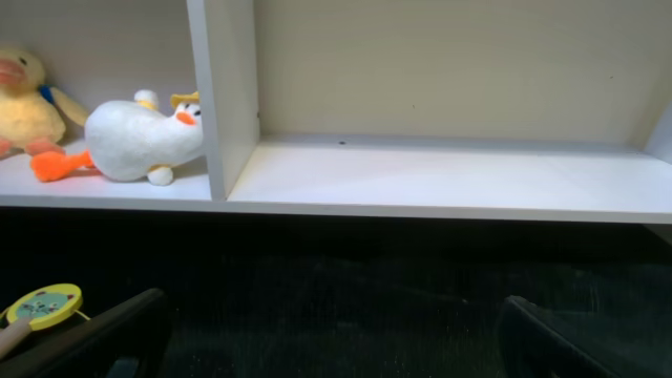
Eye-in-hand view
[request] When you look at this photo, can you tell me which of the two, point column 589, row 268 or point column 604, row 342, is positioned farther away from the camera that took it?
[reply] Point column 589, row 268.
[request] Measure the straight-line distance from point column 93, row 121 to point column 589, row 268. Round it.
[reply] 0.52 m.
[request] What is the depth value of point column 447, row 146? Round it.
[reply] 0.46 m.
